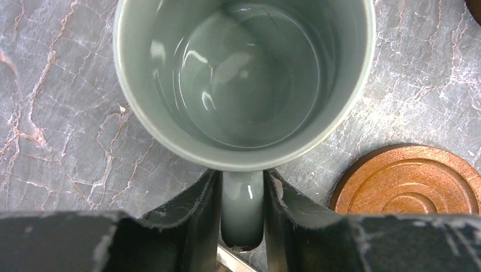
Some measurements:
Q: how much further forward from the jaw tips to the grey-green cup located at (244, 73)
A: Approximately 0.048 meters.
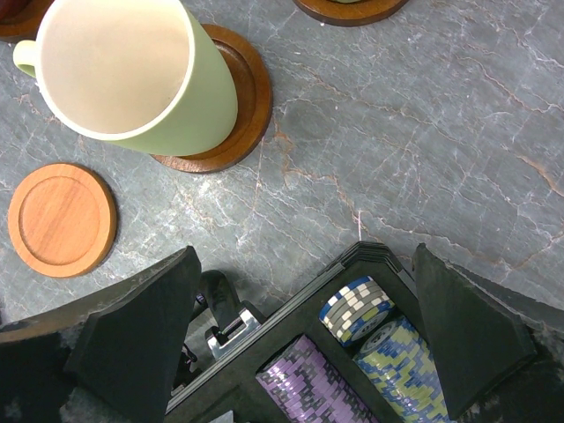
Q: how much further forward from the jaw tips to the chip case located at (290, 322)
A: Approximately 0.012 meters.
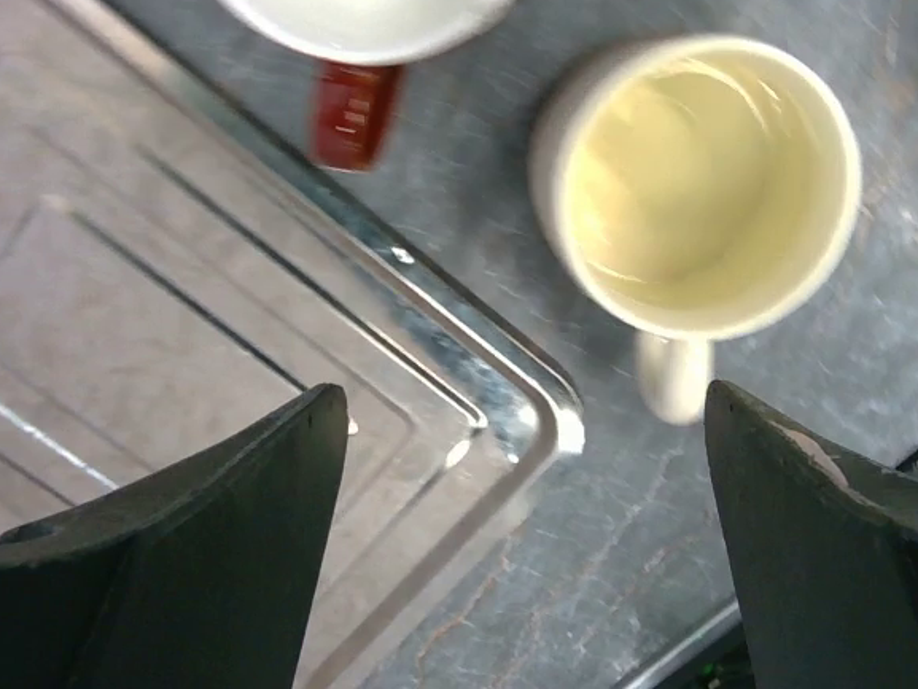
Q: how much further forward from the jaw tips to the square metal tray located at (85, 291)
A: Approximately 0.127 meters.
